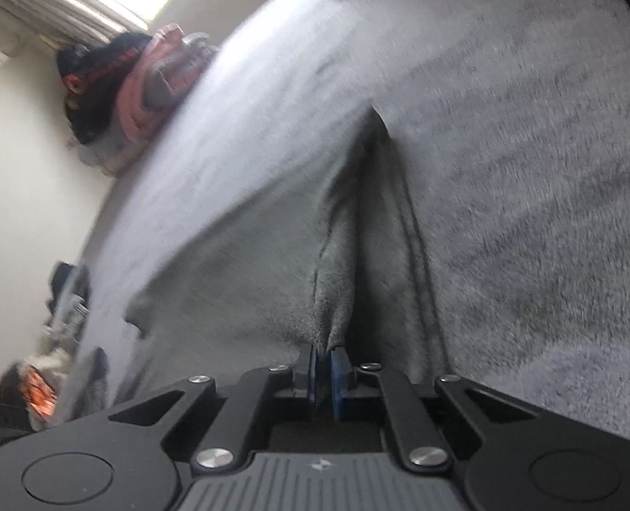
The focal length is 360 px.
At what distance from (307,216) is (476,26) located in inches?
9.18

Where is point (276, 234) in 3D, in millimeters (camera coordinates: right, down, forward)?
(-25, -14, 239)

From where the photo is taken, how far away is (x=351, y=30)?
0.442 metres

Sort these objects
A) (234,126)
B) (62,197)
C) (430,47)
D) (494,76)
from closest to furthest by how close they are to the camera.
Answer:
1. (494,76)
2. (430,47)
3. (234,126)
4. (62,197)

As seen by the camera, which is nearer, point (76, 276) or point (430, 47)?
point (430, 47)

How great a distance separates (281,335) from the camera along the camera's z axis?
19.2cm

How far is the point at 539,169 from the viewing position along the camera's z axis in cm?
16.0

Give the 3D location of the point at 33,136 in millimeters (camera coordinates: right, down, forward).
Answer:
(-1897, -813, 1791)

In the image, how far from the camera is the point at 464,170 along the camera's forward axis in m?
0.197

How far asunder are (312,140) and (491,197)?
21.8 centimetres

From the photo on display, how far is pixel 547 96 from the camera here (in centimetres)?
17.2

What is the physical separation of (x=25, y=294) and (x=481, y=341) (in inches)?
82.52

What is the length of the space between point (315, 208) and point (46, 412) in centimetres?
70.6

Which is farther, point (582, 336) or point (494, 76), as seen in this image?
point (494, 76)

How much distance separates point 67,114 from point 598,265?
2076 mm

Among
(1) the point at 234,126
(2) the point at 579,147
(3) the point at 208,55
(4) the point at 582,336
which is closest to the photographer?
(4) the point at 582,336

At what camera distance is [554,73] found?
0.174 meters

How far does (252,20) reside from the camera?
1296 millimetres

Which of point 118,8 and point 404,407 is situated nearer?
point 404,407

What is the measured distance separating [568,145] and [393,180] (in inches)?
4.56

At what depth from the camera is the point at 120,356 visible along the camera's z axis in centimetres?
46.9

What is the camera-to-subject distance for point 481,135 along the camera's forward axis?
19.8cm

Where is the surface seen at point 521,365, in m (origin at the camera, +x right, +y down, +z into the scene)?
(0.086, 0.046, 0.128)
